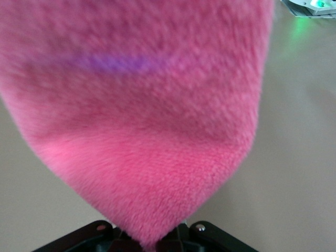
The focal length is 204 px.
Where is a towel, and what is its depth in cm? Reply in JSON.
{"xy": [147, 116], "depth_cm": 11.7}
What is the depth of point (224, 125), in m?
0.118
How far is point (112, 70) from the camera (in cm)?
10.4
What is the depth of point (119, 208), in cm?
11.2
